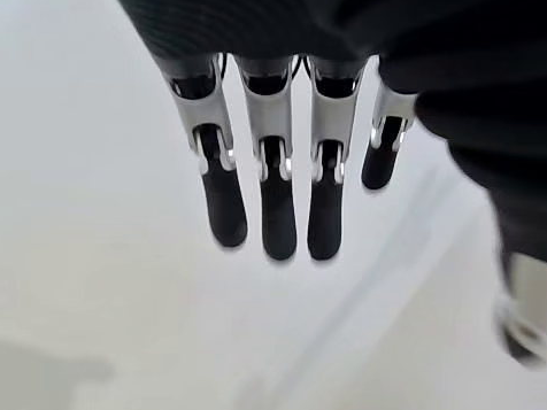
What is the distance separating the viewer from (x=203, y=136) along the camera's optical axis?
0.426ft

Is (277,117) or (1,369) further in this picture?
(1,369)

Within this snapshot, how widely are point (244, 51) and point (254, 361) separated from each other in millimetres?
321

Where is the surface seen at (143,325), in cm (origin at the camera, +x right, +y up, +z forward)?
(-12.2, -11.3, 34.6)

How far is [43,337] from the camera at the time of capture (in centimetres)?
33.7

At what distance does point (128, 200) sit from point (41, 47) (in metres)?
0.213

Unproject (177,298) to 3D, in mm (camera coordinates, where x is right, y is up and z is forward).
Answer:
(-92, -91, 355)

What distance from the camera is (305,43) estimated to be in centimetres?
7.4

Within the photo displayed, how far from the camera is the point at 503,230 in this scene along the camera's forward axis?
9.3 cm

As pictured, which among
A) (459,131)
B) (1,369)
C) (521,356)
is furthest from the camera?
(1,369)

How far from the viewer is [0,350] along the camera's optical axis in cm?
33.1

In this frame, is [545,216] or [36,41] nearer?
[545,216]

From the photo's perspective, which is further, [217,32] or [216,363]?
[216,363]

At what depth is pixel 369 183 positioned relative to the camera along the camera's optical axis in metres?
0.169

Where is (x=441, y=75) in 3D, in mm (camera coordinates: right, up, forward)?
(29, 22, 60)

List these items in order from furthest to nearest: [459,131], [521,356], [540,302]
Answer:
[521,356] > [540,302] > [459,131]

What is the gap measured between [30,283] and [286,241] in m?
0.302

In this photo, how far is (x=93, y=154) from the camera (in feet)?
1.291

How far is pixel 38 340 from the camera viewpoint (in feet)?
1.102

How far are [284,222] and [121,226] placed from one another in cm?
26.6

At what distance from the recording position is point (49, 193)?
0.378 metres

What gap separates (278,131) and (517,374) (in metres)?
0.358

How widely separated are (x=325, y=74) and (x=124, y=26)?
0.417 metres
